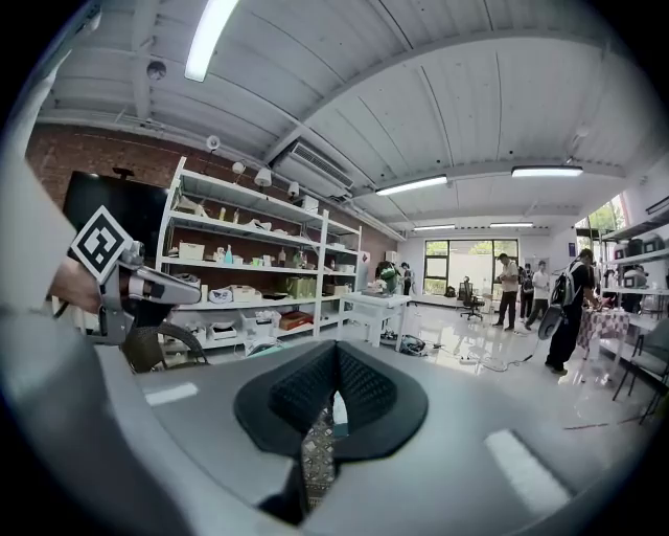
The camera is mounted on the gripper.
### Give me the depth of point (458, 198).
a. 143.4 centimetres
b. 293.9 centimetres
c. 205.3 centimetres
b.

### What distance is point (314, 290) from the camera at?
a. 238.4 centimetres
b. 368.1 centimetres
a.

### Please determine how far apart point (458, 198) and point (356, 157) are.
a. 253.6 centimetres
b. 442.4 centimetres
a.

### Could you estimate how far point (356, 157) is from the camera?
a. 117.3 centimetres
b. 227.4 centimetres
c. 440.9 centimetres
b.

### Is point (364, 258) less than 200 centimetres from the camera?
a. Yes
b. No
b.

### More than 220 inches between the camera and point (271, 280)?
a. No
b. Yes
a.

